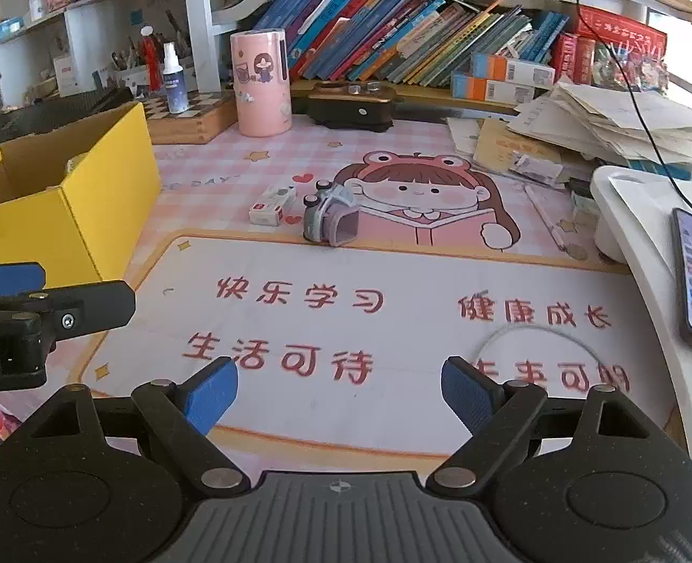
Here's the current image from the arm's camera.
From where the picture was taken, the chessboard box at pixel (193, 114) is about 0.534 metres away.
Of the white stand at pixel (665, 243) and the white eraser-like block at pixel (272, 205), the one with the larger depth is the white eraser-like block.
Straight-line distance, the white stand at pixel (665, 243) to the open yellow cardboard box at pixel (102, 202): 0.480 metres.
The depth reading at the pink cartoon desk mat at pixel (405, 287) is 0.315 metres.
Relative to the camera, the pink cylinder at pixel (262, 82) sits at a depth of 0.505 metres.
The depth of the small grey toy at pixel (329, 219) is 0.334 metres.
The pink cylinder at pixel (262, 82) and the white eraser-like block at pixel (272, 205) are 0.243 metres apart.
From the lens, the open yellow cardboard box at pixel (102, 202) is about 0.288 metres away.
